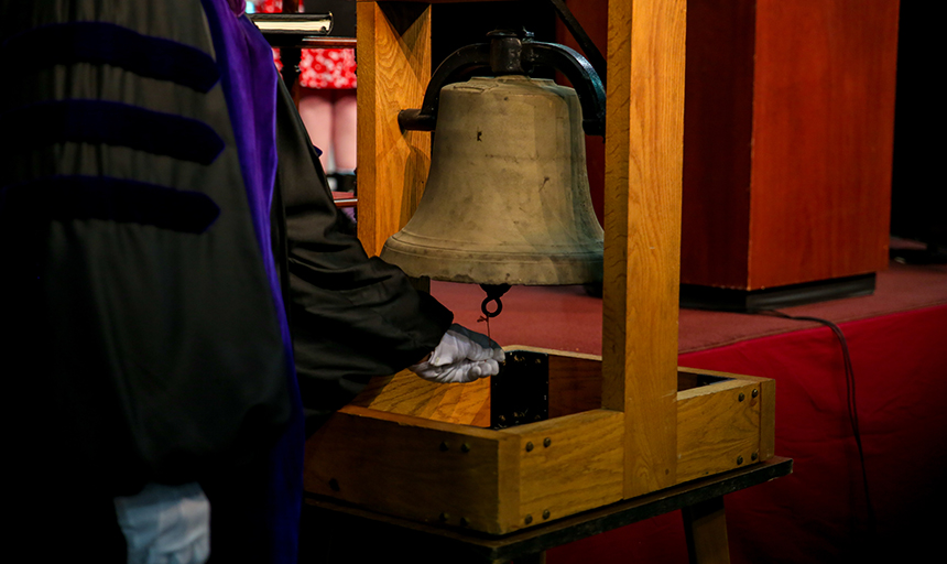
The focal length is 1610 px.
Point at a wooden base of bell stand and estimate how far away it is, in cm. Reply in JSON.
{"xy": [525, 459], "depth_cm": 191.1}
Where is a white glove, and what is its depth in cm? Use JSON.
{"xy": [461, 358], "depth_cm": 214.9}
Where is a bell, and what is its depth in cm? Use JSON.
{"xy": [504, 190], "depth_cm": 215.0}
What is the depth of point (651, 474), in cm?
204.4
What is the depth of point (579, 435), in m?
1.96
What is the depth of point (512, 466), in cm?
190.0
